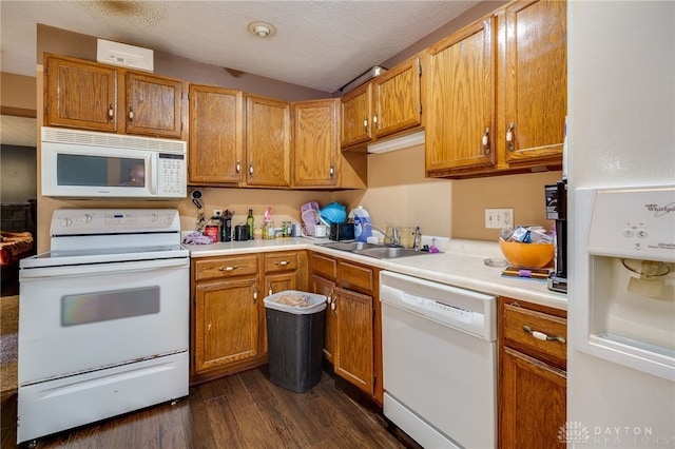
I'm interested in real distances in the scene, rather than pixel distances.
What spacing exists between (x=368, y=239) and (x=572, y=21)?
1.98 m

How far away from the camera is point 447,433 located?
1.31m

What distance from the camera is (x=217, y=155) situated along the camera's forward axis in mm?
2414

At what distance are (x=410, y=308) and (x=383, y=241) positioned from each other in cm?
111

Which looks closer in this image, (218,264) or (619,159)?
(619,159)

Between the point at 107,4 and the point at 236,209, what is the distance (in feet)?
5.23

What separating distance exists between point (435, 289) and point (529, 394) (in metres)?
0.48

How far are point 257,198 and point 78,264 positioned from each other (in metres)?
1.47

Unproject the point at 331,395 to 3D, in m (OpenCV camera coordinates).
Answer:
(-0.04, 1.10, 1.96)

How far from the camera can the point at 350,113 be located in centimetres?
247

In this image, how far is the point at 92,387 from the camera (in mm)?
1666

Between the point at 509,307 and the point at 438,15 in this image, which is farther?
the point at 438,15

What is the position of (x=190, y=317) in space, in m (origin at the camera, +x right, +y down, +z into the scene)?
(-0.98, 0.62, 2.03)

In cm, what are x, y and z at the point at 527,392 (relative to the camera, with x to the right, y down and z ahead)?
(66, 59, 107)

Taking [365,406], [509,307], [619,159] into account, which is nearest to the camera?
[619,159]

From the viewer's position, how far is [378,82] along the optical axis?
85.0 inches

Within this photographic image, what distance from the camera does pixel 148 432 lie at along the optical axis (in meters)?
1.62

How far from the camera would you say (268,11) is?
6.23 feet

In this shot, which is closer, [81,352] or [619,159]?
[619,159]

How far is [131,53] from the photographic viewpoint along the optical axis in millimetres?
2111

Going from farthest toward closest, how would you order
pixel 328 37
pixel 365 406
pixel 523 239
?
pixel 328 37 > pixel 365 406 > pixel 523 239

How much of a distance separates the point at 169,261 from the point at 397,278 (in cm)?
138

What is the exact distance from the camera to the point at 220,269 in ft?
6.88
